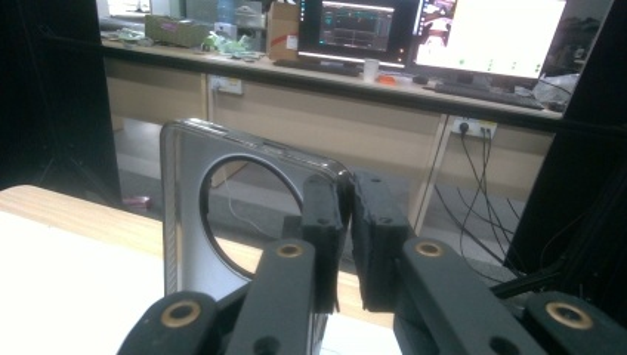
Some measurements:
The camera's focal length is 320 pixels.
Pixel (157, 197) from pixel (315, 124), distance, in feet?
3.2
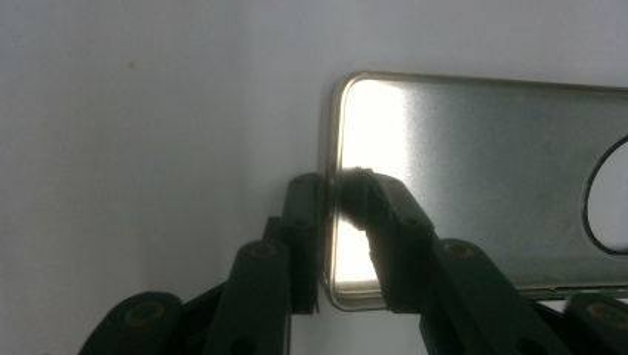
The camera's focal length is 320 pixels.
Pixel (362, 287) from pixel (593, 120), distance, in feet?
0.3
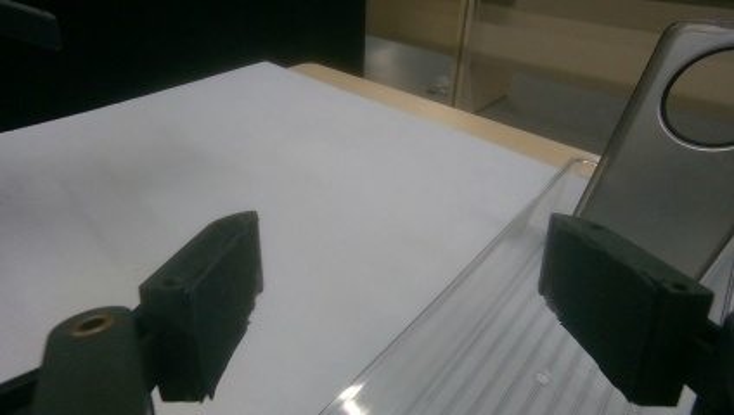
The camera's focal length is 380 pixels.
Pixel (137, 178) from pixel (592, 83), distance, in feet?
5.3
